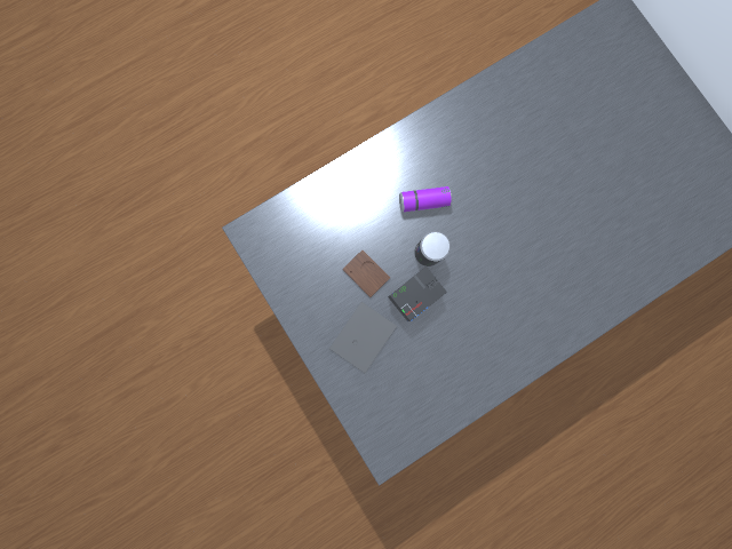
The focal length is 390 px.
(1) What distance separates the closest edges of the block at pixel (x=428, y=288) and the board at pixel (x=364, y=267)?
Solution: about 3 cm
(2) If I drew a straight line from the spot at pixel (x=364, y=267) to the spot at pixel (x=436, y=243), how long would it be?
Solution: about 21 cm
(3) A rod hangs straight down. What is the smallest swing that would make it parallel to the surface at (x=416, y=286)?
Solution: about 90 deg
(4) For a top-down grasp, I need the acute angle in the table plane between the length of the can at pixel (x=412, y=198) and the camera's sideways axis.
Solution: about 7 deg
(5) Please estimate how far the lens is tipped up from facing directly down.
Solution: about 6 deg
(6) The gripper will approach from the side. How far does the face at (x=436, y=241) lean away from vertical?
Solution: about 90 deg
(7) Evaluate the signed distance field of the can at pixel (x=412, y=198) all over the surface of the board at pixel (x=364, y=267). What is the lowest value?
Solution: about 15 cm
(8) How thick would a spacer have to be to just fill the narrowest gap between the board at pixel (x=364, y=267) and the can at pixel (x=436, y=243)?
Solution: about 9 cm
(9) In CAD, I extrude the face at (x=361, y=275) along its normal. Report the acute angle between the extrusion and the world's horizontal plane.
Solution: about 83 deg
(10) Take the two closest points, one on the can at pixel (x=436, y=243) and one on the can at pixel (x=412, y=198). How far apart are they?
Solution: about 8 cm
